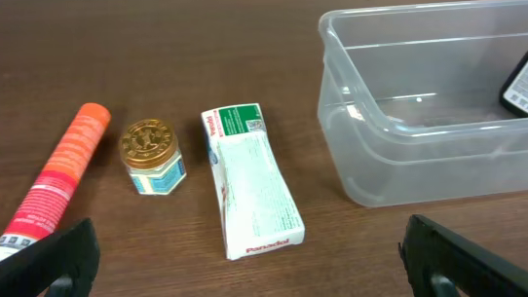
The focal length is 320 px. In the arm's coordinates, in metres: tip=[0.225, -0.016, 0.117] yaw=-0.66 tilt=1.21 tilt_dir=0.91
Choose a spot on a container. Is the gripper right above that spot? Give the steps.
Container: pixel (429, 142)
Where the gripper would land: below the picture
Error right in the picture ≈ 0.098 m
Error up in the picture ≈ 0.070 m
Picture right, in the arm's axes = (cos(yaw), sin(yaw)) = (cos(-0.66), sin(-0.66)) = (0.790, -0.613)
Picture up, in the arm's axes = (-sin(yaw), cos(yaw)) = (0.613, 0.790)
Move = error right × picture right + error up × picture up = 0.098 × (0.790, -0.613) + 0.070 × (0.613, 0.790) = (0.120, -0.005) m
Target = tip + move = (0.225, -0.016) + (0.120, -0.005) = (0.345, -0.021) m
Distance to move = √(0.120² + (-0.005)²) = 0.120 m
Lined up (within 0.02 m)? 0.120 ≥ 0.02, so no
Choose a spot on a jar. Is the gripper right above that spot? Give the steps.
Jar: pixel (149, 142)
Where the gripper would land: below the picture
Error right in the picture ≈ -0.072 m
Error up in the picture ≈ 0.101 m
Picture right, in the arm's axes = (cos(yaw), sin(yaw)) = (cos(-0.66), sin(-0.66)) = (0.790, -0.613)
Picture up, in the arm's axes = (-sin(yaw), cos(yaw)) = (0.613, 0.790)
Move = error right × picture right + error up × picture up = -0.072 × (0.790, -0.613) + 0.101 × (0.613, 0.790) = (0.005, 0.124) m
Target = tip + move = (0.225, -0.016) + (0.005, 0.124) = (0.230, 0.108) m
Distance to move = √(0.005² + 0.124²) = 0.124 m
Lined up (within 0.02 m)? 0.124 ≥ 0.02, so no
